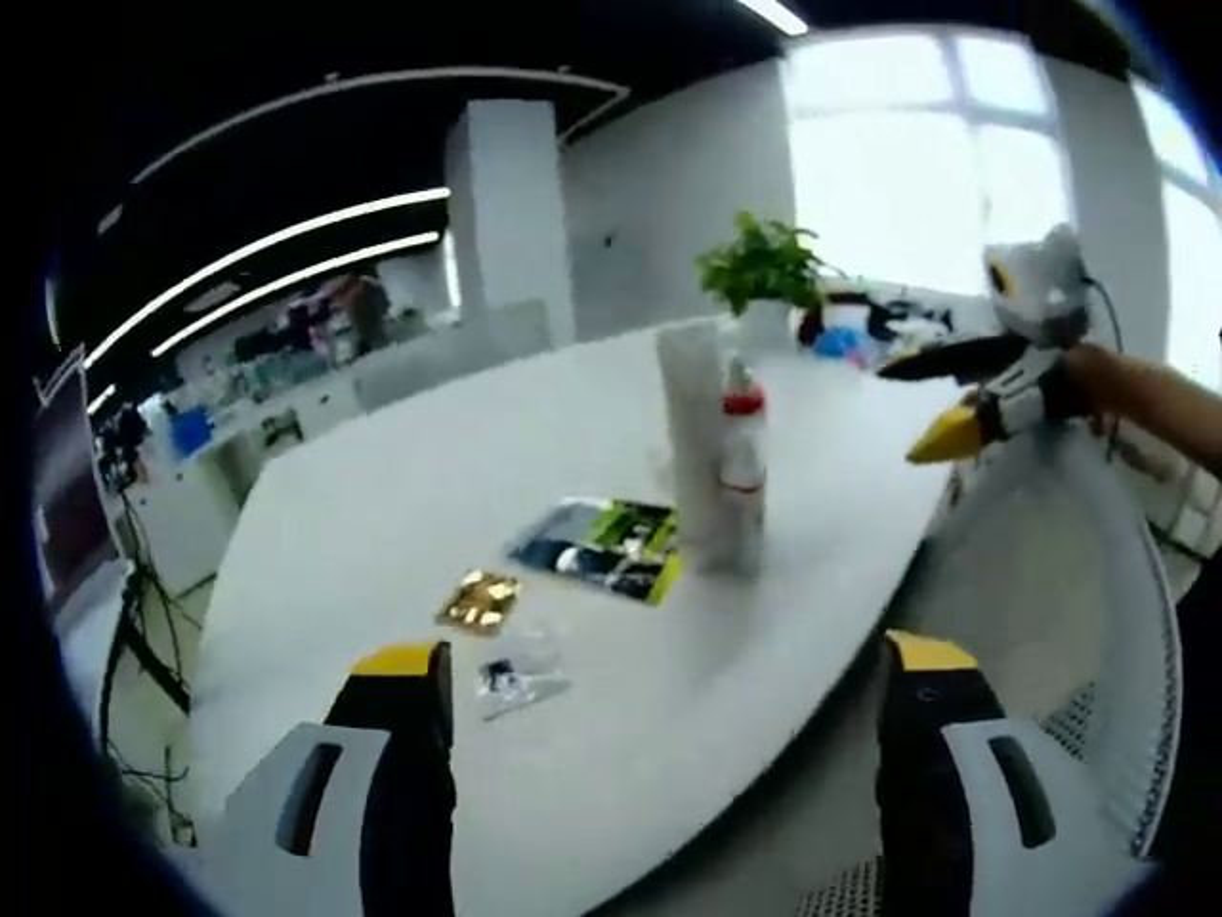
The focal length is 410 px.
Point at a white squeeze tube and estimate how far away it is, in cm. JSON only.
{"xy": [690, 358], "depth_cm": 24.4}
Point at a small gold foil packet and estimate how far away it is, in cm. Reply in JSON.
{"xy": [482, 602], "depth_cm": 30.1}
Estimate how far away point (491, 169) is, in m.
2.009
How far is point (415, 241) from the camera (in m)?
3.774
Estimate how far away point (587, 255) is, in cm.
318.5
